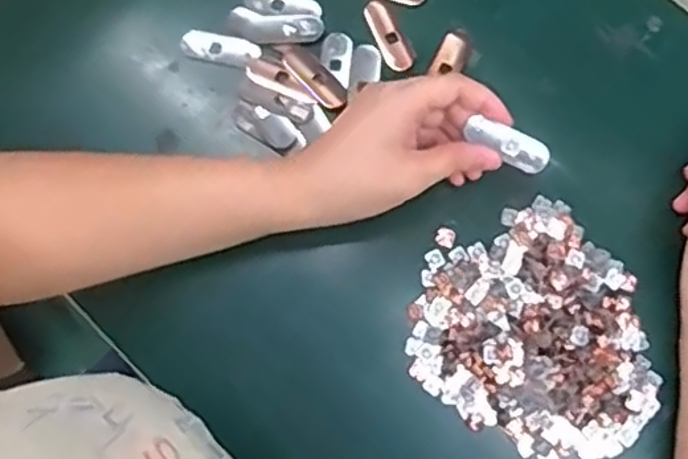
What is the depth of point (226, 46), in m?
0.482
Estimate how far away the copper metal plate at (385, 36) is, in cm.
49.0
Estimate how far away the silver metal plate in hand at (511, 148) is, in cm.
43.1
